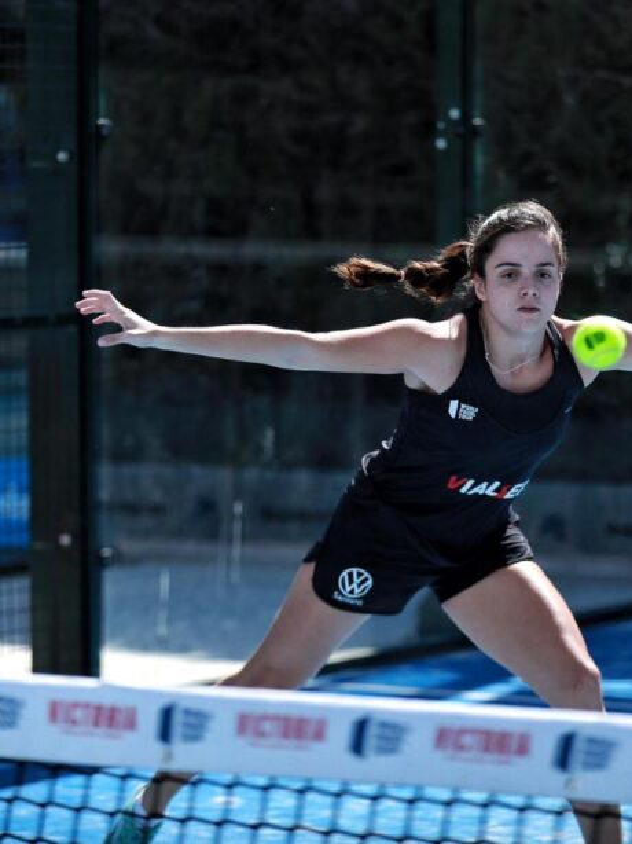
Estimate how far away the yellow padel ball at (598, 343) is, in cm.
846.1
